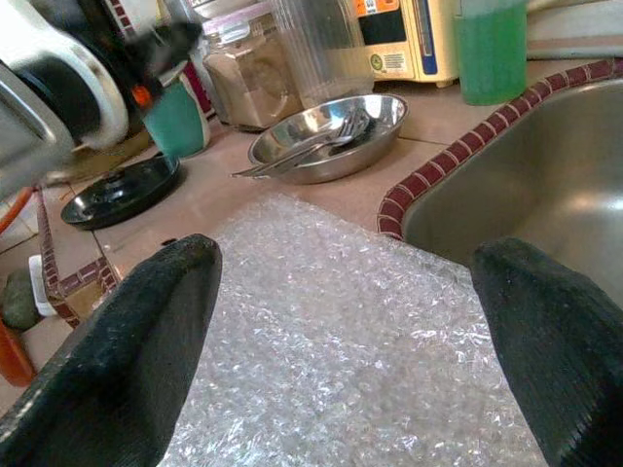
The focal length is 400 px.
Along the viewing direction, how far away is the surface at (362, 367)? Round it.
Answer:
About 16 cm from the camera.
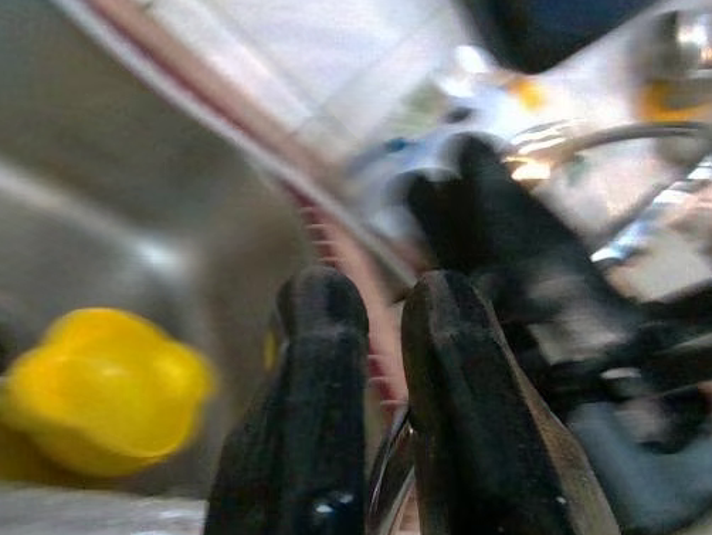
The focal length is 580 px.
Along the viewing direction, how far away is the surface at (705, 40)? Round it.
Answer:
About 64 cm from the camera.
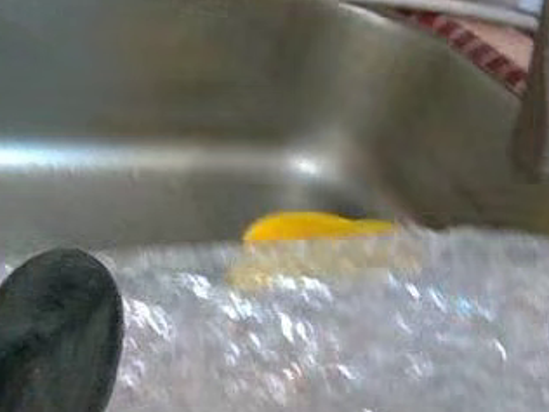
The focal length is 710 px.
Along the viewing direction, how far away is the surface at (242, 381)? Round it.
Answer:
About 13 cm from the camera.
